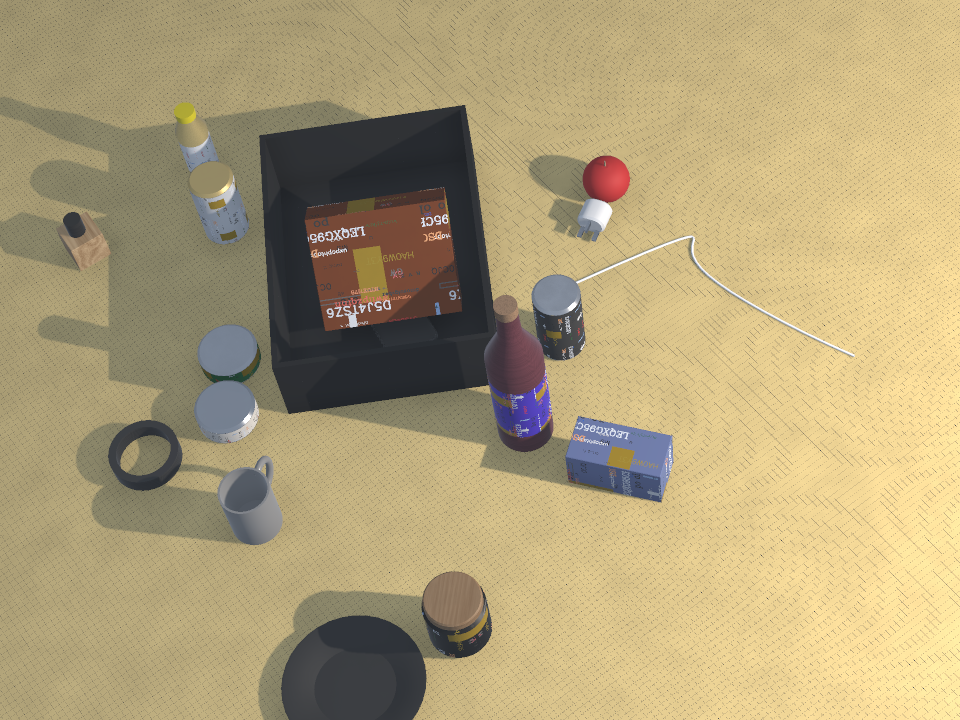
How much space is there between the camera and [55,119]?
302.9 centimetres

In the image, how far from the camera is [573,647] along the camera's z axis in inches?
97.32

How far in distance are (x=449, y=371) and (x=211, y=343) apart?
0.346 m

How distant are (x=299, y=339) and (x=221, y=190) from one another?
0.782 feet

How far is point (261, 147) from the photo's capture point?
9.191 ft

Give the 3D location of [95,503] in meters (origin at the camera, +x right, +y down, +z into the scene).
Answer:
(-0.523, 0.195, 2.656)

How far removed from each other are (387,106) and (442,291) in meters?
0.408

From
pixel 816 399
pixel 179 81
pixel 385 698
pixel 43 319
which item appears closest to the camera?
pixel 385 698

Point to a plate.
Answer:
(354, 672)

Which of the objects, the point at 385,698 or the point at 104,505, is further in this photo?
the point at 104,505

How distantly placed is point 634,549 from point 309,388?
19.38 inches

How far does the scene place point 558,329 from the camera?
2628 millimetres

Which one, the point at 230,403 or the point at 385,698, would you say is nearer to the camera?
the point at 385,698

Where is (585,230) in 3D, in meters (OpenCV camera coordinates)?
(0.150, -0.184, 2.778)

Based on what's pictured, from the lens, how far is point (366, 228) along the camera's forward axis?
2667mm

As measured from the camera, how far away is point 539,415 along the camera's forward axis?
256.5 cm

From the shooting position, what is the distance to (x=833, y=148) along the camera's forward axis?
2844 millimetres

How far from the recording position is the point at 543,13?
304.0 cm
